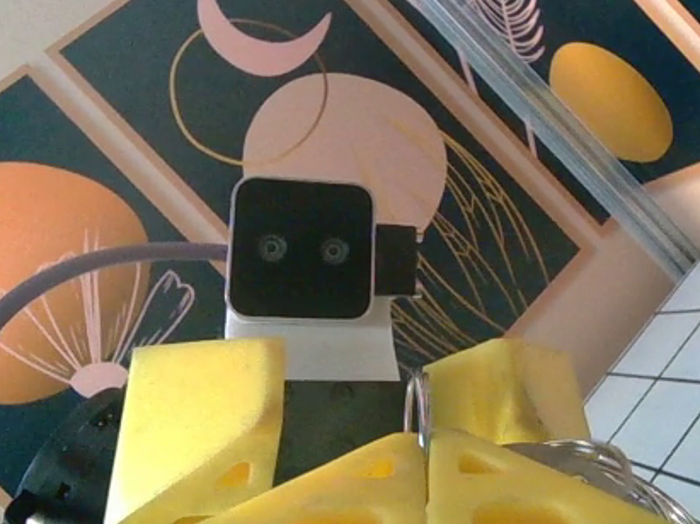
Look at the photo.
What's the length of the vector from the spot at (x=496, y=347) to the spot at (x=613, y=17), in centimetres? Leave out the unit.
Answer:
66.4
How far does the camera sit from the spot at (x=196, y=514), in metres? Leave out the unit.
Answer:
0.108
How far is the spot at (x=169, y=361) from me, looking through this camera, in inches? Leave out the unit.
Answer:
4.6
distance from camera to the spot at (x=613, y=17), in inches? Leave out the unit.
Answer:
26.3
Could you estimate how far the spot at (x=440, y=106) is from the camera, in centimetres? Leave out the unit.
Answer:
85.5
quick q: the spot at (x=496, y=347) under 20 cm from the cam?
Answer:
yep
